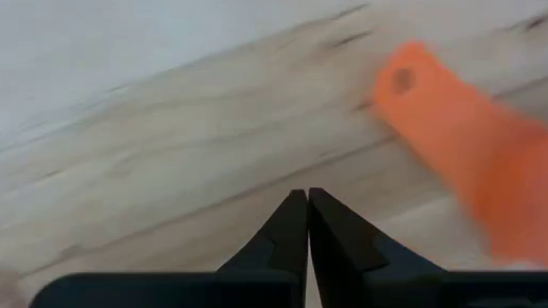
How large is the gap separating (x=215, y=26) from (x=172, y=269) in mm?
96

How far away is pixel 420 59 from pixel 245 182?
0.086 meters

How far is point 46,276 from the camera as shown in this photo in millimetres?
134

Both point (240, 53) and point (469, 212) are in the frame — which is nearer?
point (240, 53)

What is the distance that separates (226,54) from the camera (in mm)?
127

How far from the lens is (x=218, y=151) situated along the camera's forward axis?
0.133 meters

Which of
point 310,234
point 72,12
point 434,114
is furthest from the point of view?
point 434,114

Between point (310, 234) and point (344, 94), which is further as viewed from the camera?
point (344, 94)

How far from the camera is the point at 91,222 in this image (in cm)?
13.2

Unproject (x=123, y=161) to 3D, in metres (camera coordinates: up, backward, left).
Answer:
(-0.003, -0.129, 0.057)

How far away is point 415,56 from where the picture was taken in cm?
13.6

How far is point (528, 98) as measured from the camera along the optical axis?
14.5 cm

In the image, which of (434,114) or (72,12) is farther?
(434,114)

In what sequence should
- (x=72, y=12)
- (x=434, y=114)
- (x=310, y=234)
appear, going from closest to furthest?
(x=310, y=234) < (x=72, y=12) < (x=434, y=114)

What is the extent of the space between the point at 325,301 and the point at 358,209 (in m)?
0.063

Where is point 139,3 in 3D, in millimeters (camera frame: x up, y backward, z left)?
(53, -120, 48)

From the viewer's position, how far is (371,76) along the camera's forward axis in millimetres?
135

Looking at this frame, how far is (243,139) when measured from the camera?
5.25 inches

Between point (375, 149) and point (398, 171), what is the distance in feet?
0.048

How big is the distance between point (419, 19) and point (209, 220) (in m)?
0.115

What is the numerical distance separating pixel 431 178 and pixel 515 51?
0.209 feet

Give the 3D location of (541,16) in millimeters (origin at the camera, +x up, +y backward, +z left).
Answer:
(57, -139, -111)

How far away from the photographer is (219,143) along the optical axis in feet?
0.435
